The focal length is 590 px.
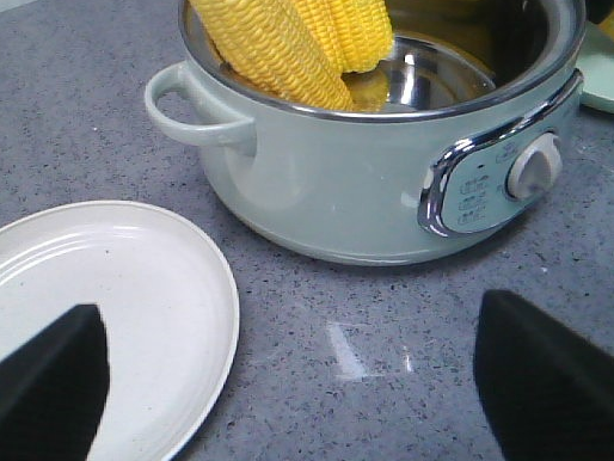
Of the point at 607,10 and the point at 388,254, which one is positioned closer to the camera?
the point at 388,254

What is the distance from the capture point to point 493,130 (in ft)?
0.963

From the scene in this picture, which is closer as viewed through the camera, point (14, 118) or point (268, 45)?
point (268, 45)

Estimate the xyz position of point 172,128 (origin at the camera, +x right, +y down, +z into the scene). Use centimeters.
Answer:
(-6.9, -5.2, 30.0)

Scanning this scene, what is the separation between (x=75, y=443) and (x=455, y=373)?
273 mm

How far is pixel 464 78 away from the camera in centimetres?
44.3

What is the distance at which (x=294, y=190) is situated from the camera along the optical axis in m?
0.327

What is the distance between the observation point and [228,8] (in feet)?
0.935

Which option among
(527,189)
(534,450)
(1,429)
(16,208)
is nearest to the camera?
(1,429)

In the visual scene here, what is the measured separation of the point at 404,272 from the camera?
387mm

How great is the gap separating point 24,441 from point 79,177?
402 millimetres

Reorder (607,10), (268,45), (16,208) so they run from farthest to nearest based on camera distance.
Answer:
(607,10) → (16,208) → (268,45)

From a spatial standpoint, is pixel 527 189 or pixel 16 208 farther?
pixel 16 208

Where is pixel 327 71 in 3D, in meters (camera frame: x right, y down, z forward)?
(0.012, -0.093, 0.341)

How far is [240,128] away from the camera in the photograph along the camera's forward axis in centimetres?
30.3

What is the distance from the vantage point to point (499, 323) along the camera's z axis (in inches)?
4.36

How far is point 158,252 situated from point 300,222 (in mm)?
105

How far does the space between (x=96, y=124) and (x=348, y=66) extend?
22.6cm

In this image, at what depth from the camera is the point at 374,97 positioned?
0.446 metres

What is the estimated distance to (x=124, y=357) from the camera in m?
0.348

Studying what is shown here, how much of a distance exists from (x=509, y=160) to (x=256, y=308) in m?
0.173

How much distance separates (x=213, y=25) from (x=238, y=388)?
199 mm

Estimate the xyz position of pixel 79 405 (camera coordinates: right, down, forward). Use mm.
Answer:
(-39, 30, 104)
